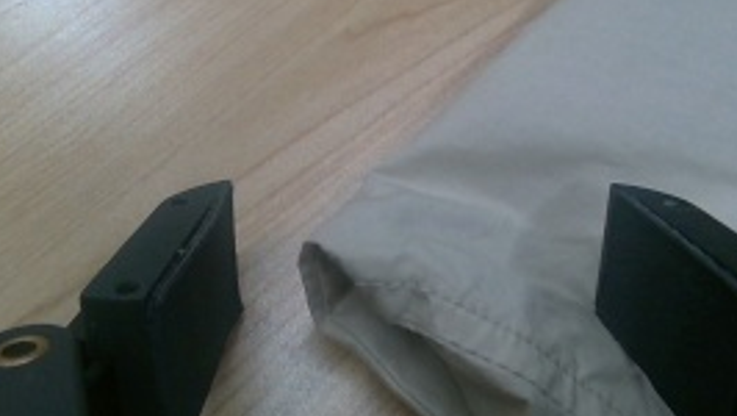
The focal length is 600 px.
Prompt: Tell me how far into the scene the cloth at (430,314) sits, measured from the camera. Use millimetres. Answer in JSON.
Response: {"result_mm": 81}

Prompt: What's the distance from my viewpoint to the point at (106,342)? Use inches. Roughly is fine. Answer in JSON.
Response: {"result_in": 3}

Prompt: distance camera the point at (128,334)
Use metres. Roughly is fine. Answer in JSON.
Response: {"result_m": 0.07}

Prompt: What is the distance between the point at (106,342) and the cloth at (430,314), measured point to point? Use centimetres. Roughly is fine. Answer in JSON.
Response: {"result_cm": 4}

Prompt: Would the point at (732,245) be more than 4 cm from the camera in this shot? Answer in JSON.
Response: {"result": true}

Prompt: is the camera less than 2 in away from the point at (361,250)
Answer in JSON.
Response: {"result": false}

